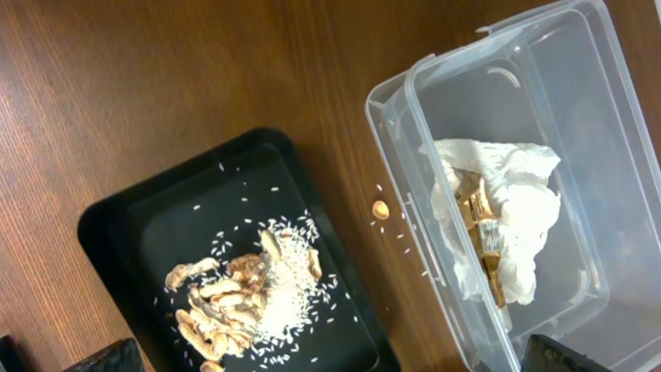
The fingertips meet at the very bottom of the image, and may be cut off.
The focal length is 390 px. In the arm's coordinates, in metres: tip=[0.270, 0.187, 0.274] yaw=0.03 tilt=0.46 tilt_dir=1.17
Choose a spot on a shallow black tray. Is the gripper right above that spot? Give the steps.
Shallow black tray: pixel (148, 229)
Going straight down, the gripper lands at: (275, 243)
Offset right in the picture ≈ -0.114 m
Offset up in the picture ≈ 0.013 m
Picture right, in the arm's axes = (cos(yaw), sin(yaw)) = (cos(0.03), sin(0.03)) = (1.000, 0.030)
Picture up, in the arm's axes = (-sin(yaw), cos(yaw)) = (-0.030, 1.000)
Move = offset right * picture right + offset up * picture up = -0.114 * (1.000, 0.030) + 0.013 * (-0.030, 1.000) = (-0.114, 0.010) m
Goal = tip + move = (0.270, 0.187) + (-0.114, 0.010) = (0.156, 0.197) m
Length of the move = sqrt((-0.114)^2 + 0.010^2) = 0.114 m
Lined up (within 0.02 m)? 0.114 >= 0.02, so no
